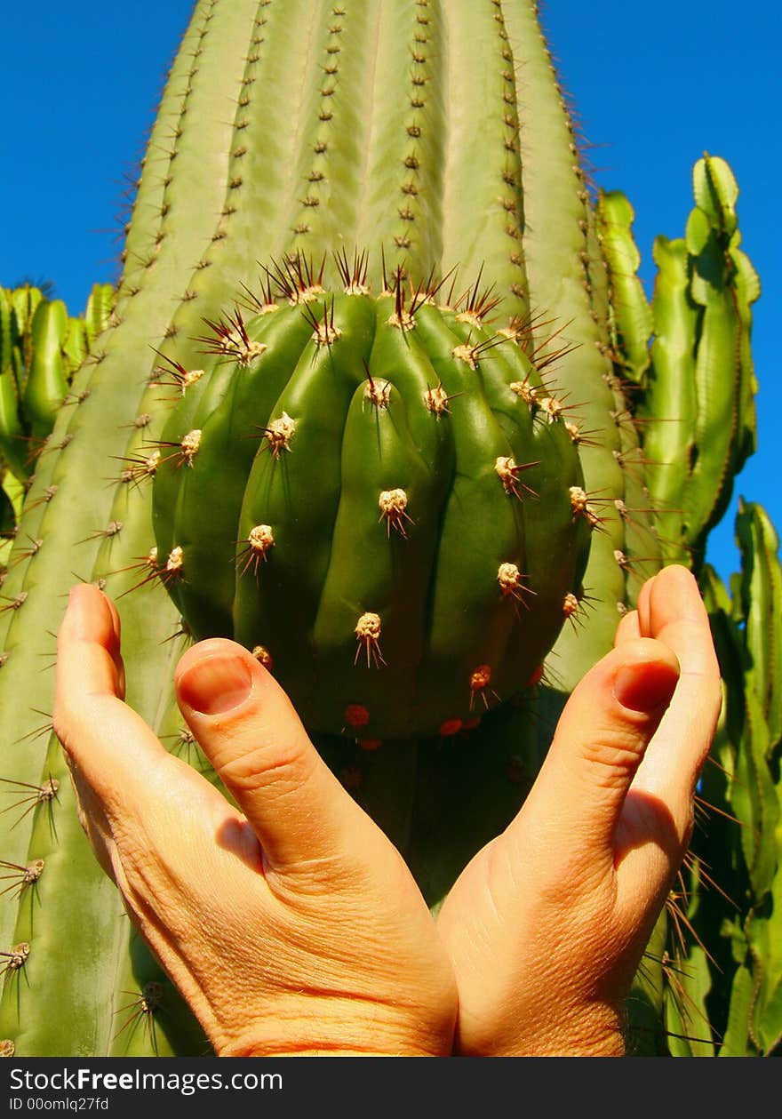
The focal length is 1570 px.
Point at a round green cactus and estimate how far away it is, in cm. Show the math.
Location: (372, 502)
Opposite edges: (255, 301), (490, 704)
Span in the image = √((490 - 255)² + (704 - 301)²) = 467 px
Actual span ≈ 18.0 cm
Depth = focal length × actual span / span in the image = 1570 × 18.0 / 467 = 60.5 cm
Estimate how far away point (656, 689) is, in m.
0.506
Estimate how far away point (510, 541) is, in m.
0.599
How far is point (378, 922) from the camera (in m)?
0.507
